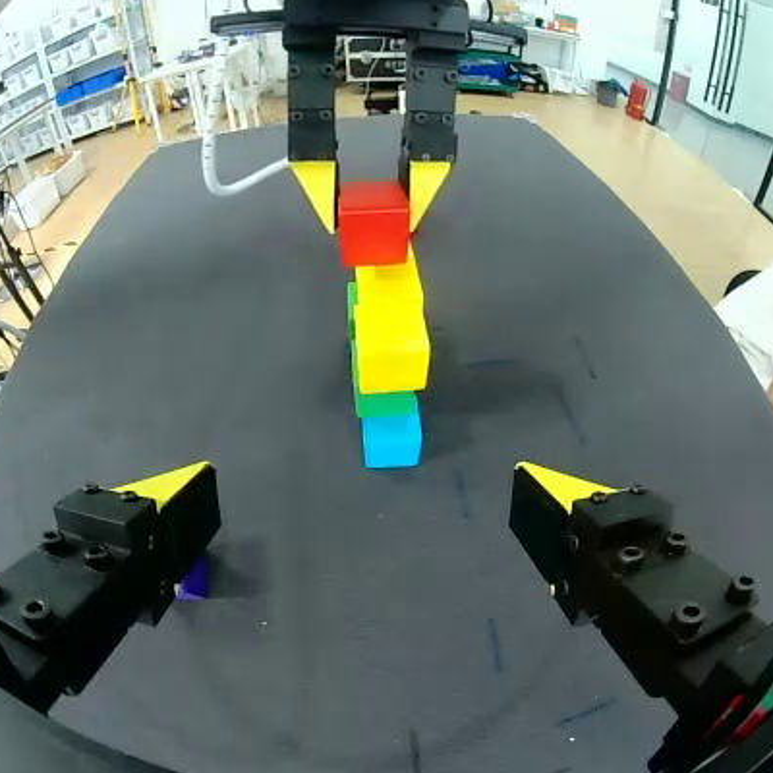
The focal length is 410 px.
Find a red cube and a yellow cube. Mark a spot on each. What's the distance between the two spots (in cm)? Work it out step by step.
Red cube: pixel (373, 209), depth ≈ 17.3 cm
Yellow cube: pixel (391, 331), depth ≈ 17.4 cm
Offset in the image plane ≈ 5.3 cm
Depth offset = 17.4 - 17.3 = 0.1 cm
Total distance = sqrt(offset in the image plane^2 + depth offset^2) = sqrt(5.3^2 + 0.1^2) = 5.3 cm
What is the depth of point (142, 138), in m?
2.993
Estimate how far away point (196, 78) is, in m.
2.206
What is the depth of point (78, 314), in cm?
31.6
